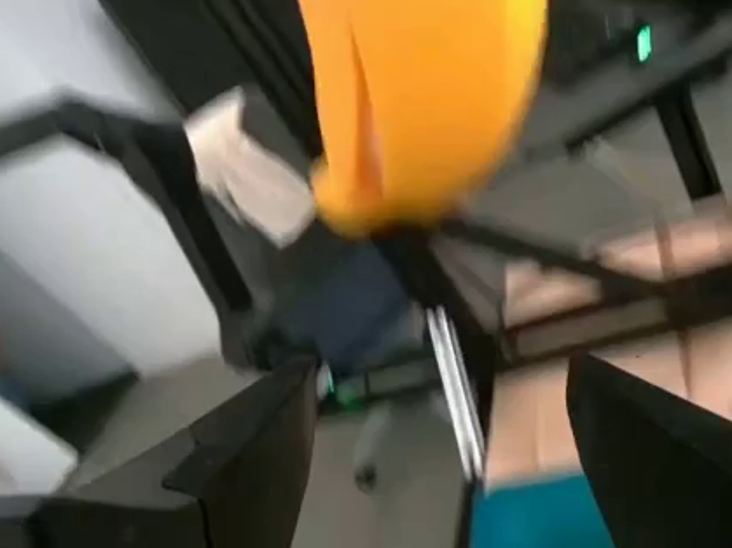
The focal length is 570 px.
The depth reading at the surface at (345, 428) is two hundred fourteen centimetres.
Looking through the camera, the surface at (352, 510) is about one hundred seventy-nine centimetres away.
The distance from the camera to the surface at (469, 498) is fifty-one centimetres.
